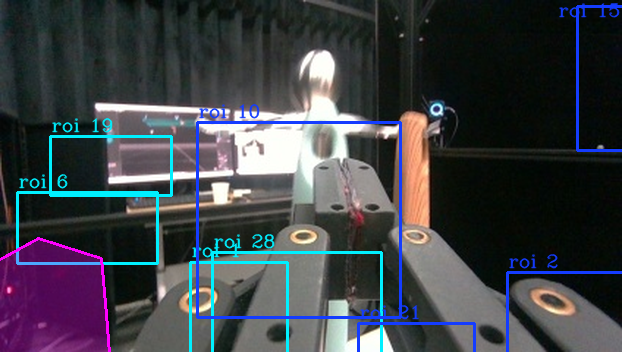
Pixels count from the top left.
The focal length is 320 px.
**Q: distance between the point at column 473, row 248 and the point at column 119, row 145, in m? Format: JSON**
{"result_m": 1.58}

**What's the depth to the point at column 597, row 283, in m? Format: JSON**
{"result_m": 1.02}

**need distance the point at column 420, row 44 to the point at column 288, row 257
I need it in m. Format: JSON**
{"result_m": 1.67}

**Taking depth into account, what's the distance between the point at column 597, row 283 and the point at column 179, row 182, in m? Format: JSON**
{"result_m": 1.67}

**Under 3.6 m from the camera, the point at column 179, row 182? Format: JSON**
{"result": true}

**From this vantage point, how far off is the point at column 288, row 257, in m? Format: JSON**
{"result_m": 0.07}

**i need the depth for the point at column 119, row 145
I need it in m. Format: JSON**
{"result_m": 1.37}

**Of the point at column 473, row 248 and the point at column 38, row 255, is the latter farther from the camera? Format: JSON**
{"result": true}

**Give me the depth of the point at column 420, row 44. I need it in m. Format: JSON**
{"result_m": 1.52}

